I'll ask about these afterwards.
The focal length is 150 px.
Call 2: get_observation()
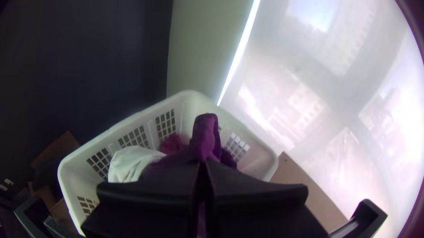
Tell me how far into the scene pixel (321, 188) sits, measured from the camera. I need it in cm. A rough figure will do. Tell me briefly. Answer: The camera is 37 centimetres from pixel (321, 188).
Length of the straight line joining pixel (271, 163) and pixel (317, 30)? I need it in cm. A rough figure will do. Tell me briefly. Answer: Around 47 centimetres.
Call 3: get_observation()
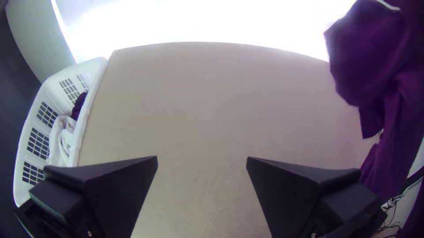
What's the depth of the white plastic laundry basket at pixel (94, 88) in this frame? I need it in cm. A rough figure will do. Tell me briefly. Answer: 34 centimetres or so.
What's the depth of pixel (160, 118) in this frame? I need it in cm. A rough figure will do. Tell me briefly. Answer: Close to 31 centimetres.
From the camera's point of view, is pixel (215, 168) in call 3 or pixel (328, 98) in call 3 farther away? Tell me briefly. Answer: Farther: pixel (328, 98) in call 3
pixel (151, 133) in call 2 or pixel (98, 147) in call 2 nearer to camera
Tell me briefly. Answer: Pixel (98, 147) in call 2, by the look of it.
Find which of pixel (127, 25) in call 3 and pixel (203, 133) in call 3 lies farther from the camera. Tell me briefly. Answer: That's pixel (127, 25) in call 3.
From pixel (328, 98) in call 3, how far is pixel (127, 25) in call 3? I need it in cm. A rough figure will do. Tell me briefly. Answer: They're about 74 centimetres apart.
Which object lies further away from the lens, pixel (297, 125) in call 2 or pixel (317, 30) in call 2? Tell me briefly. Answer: Pixel (297, 125) in call 2 is the farther one.
